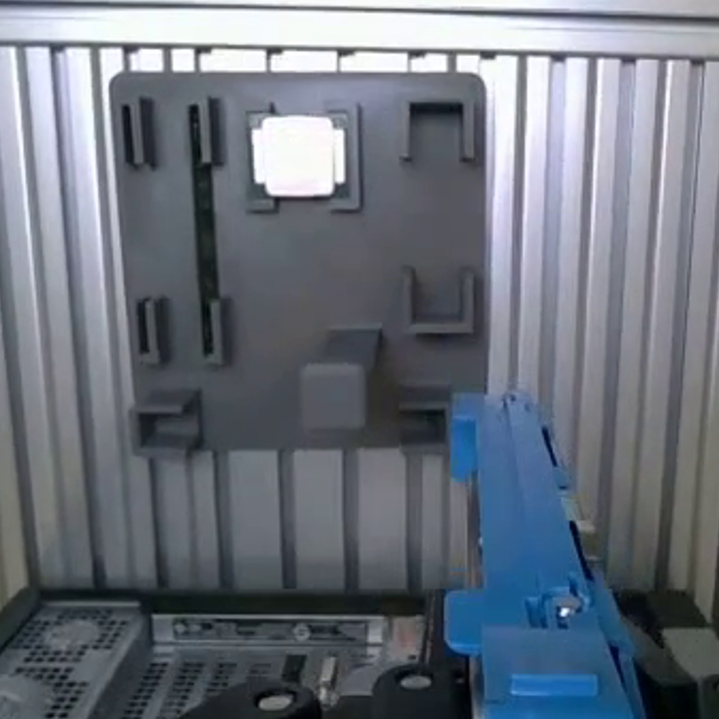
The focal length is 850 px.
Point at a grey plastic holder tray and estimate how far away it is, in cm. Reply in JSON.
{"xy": [295, 323], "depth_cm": 49.0}
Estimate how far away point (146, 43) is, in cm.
46.7
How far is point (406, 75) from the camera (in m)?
0.47
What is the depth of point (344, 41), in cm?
47.3
